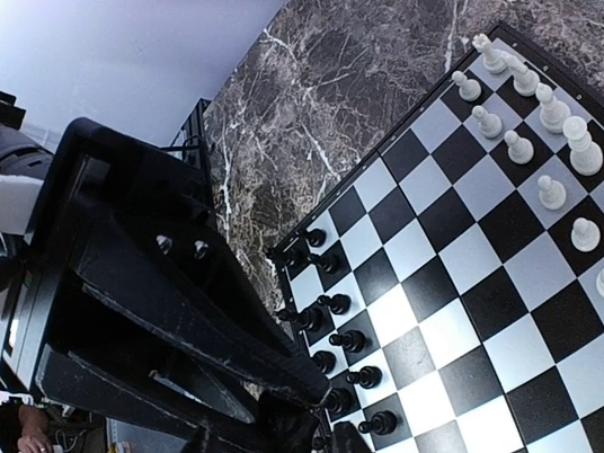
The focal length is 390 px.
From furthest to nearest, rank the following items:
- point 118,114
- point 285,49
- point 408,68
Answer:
point 118,114, point 285,49, point 408,68

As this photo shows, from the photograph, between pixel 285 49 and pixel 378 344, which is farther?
pixel 285 49

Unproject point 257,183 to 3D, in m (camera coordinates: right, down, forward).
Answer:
(-0.052, -0.051, 0.450)

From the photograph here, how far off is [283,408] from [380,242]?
7.22 inches

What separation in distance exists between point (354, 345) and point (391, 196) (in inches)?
4.24

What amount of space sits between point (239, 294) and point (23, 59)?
0.686 meters

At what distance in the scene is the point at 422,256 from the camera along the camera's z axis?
24.1cm

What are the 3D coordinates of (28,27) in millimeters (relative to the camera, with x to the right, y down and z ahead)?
(-449, -343, 475)

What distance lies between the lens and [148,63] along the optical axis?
605 millimetres

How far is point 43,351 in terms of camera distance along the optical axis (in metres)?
0.094

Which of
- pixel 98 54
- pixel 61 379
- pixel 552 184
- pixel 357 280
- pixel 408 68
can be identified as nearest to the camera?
pixel 61 379

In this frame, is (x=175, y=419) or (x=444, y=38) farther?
(x=444, y=38)

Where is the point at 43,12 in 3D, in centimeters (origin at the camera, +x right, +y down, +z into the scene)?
(-41.3, -35.8, 46.6)

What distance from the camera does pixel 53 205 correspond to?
0.330ft

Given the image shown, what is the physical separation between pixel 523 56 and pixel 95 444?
1049mm

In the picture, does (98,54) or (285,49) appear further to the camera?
(98,54)

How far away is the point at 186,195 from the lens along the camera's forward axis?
139 millimetres

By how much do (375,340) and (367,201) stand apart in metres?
0.104

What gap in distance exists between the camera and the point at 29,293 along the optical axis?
9.7 centimetres

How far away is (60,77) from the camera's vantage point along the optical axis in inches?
22.50

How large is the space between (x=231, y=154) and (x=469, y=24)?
0.356 metres

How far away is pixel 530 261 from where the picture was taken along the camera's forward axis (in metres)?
0.185

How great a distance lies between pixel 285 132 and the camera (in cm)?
43.4
